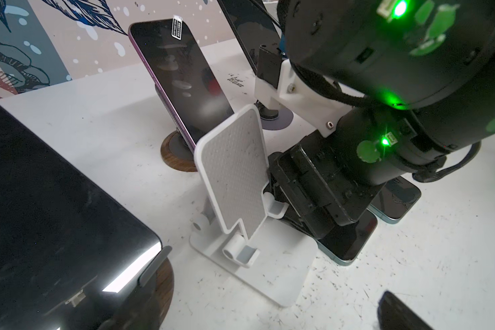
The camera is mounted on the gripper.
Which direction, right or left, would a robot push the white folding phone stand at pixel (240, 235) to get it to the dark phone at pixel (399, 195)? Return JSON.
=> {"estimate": "right"}
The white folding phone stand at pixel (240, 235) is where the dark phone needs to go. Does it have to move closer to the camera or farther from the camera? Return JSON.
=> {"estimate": "closer"}
